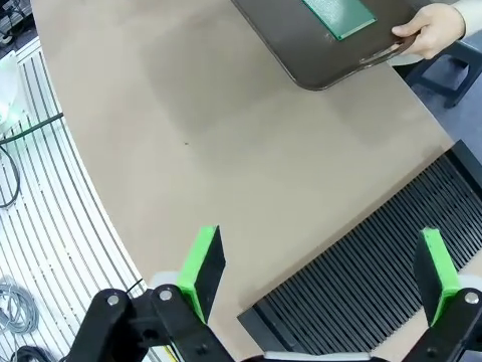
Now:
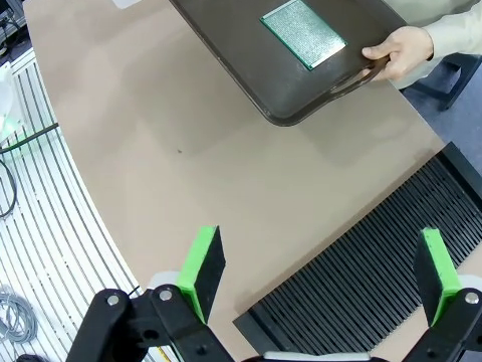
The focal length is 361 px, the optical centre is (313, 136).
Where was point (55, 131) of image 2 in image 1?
[60, 121]
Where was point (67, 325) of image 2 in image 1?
[69, 316]
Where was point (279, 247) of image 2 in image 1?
[285, 243]
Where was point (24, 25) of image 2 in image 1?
[30, 14]
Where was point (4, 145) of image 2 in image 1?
[8, 134]
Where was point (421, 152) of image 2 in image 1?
[429, 149]
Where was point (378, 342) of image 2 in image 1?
[382, 340]
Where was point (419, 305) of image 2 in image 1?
[421, 304]
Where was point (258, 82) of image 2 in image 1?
moved
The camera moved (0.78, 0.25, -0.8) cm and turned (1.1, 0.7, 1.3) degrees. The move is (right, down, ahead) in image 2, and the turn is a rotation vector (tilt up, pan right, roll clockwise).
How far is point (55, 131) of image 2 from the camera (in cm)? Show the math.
Match in image 1: (60, 121)
Lens distortion: too large to triangulate
Depth ≈ 69.6 cm
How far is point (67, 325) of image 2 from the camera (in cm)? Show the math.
Match in image 1: (69, 316)
Lens distortion: too large to triangulate
Depth ≈ 56.8 cm
